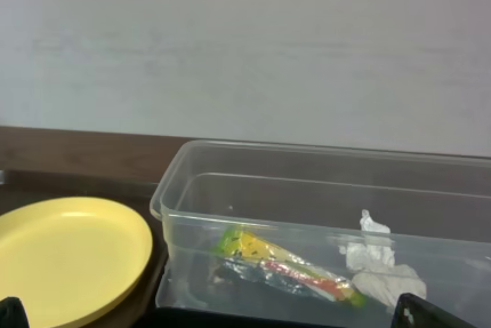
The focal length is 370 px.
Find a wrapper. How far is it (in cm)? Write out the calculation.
Pixel: (257, 258)
Opposite edges: (220, 242), (342, 301)
Span in pixels = √((342 - 220)² + (301 - 242)²) = 136 px
Real span ≈ 10.4 cm
Distance from the camera = focal length · real span / span in pixels = 370 · 10.4 / 136 = 28.3 cm
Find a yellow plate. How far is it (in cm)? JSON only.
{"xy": [59, 254], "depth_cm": 36.5}
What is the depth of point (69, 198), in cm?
41.9
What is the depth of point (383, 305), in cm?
27.2
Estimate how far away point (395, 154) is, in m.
0.33
